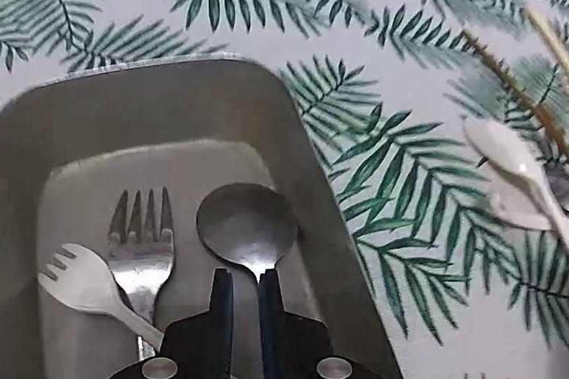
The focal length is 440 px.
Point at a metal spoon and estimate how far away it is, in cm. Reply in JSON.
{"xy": [248, 224], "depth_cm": 19.4}
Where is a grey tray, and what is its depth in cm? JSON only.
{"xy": [148, 87], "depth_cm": 19.1}
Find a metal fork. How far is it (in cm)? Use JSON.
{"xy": [142, 253], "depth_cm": 18.4}
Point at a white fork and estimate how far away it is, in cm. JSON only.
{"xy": [76, 278], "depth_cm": 16.2}
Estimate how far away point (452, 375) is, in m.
0.166
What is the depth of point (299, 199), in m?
0.188
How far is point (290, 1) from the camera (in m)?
0.316
